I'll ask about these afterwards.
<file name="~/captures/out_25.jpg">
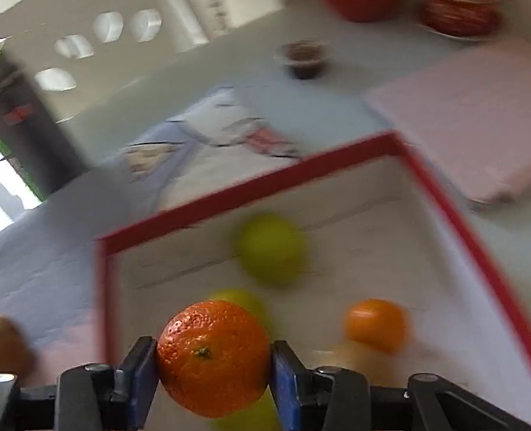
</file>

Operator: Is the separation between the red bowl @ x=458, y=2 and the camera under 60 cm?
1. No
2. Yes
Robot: 2
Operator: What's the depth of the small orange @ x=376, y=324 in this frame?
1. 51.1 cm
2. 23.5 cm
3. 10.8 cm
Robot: 2
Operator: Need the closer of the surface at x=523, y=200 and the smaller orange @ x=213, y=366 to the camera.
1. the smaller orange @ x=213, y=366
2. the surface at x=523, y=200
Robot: 1
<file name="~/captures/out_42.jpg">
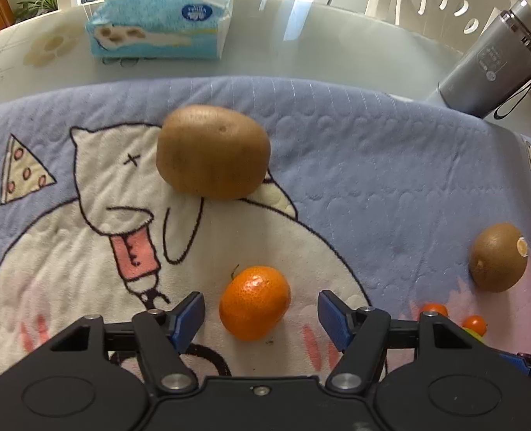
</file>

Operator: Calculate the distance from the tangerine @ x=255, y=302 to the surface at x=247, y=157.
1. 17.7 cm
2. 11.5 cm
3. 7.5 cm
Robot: 3
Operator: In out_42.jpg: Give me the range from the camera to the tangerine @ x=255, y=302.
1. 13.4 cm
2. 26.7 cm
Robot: 1
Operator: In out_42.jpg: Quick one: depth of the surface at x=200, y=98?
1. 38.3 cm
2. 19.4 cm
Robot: 2
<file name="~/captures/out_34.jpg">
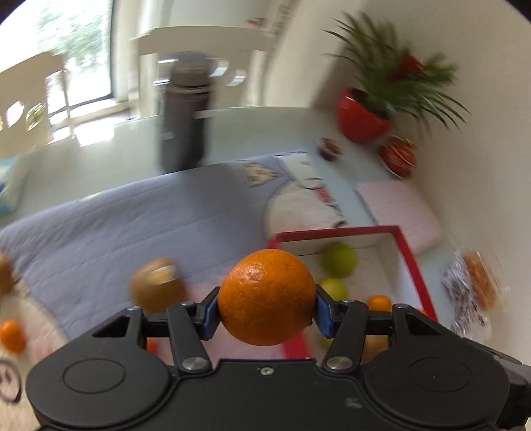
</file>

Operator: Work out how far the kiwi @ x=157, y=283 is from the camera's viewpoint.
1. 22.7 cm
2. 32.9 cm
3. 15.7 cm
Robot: 1
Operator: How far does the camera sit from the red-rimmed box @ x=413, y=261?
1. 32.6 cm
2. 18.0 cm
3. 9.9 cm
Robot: 1
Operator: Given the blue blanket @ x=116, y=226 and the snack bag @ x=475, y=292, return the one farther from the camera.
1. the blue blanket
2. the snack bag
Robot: 2
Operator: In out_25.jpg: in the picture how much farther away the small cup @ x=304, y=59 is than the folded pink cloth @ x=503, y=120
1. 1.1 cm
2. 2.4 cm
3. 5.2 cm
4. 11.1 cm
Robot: 4
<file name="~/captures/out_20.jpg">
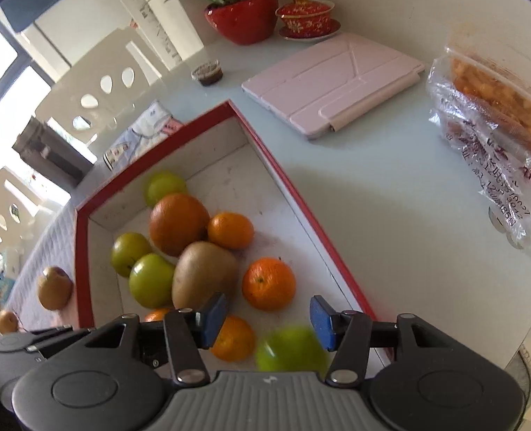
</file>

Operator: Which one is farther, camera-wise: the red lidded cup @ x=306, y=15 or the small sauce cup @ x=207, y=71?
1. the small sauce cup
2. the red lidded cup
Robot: 1
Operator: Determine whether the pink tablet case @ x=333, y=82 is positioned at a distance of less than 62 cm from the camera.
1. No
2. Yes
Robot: 2
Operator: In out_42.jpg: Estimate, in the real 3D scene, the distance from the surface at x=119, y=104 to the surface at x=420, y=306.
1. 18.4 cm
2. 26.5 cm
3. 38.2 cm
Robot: 2
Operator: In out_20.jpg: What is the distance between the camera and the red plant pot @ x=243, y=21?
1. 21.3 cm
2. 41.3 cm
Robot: 2
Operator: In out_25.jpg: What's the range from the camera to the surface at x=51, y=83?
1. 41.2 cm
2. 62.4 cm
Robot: 2
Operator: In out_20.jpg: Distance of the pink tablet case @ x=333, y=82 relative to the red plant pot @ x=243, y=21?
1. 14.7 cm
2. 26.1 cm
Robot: 2
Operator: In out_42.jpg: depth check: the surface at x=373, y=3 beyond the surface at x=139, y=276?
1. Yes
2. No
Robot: 1
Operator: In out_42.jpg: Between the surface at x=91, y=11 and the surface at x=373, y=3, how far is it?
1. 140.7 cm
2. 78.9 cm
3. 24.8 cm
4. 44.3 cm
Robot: 4
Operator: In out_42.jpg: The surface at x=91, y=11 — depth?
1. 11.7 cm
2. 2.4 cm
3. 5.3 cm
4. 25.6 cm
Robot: 4
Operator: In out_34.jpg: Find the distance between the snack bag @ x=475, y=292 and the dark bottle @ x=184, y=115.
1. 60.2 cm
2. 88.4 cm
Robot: 1
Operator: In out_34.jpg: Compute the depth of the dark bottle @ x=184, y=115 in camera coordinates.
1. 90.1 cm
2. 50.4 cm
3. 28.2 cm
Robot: 3
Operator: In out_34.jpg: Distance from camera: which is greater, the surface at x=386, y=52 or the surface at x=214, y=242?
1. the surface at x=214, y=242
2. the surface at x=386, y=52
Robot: 2
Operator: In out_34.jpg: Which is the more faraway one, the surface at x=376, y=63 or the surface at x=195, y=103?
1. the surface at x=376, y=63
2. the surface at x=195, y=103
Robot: 1
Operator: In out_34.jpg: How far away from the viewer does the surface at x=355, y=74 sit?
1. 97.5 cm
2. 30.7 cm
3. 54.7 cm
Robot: 3
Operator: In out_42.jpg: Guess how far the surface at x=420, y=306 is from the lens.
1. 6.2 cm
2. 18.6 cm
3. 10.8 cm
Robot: 2
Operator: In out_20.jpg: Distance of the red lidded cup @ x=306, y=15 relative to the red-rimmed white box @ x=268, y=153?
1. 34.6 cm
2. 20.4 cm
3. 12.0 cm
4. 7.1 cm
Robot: 1
